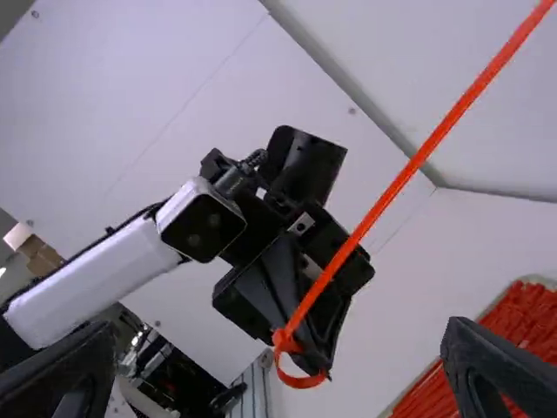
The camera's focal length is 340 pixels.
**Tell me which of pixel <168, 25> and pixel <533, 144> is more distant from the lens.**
pixel <168, 25>

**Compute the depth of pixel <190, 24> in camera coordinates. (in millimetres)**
approximately 787 mm

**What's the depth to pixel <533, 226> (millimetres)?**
approximately 556 mm

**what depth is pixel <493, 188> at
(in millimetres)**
approximately 724 mm

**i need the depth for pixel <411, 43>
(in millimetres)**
approximately 561 mm

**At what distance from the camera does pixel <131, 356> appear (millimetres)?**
approximately 1844 mm

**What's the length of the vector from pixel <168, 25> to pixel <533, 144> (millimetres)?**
approximately 773 mm

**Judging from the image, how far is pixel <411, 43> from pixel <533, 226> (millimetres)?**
approximately 363 mm

